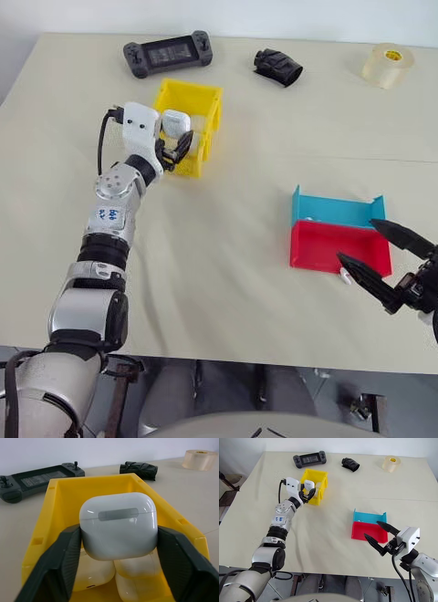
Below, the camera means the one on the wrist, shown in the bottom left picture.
Seen from the camera, of the surface at (111, 566) and the white case near (117, 525) the further one is the surface at (111, 566).
From the lens, the surface at (133, 523) is about 0.088 m away.
Looking through the camera, the surface at (182, 467) is about 0.605 m away.
The distance separating the white case near (117, 525) and the surface at (133, 523) is roughly 0.010 m.
